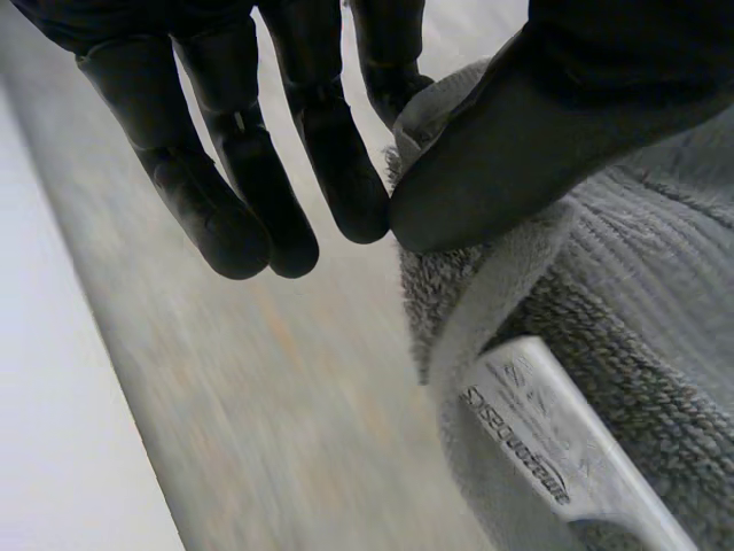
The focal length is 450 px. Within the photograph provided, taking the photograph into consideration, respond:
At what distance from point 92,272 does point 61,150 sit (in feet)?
0.821

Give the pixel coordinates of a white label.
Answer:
(551, 441)

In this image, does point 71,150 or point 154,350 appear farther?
point 71,150

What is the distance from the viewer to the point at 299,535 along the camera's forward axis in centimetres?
51.3

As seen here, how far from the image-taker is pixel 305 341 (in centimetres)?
58.7

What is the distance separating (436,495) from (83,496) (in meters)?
0.388

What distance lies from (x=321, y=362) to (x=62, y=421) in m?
0.314

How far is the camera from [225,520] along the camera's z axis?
1.745 ft

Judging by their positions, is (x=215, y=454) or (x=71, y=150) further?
(x=71, y=150)

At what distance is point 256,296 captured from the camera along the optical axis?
2.030 feet

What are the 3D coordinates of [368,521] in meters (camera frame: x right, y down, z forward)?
(0.001, 0.274, 0.505)

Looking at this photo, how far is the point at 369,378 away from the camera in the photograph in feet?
1.830

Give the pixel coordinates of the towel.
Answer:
(596, 380)

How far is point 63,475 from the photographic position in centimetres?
49.2

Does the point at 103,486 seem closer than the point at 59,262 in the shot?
Yes

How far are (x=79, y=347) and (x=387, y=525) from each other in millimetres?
463

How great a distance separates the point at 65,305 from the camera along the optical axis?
63.1 centimetres

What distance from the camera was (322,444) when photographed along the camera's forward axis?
54.1cm

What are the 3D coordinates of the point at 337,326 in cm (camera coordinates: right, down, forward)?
(-3.9, 6.1, 58.6)
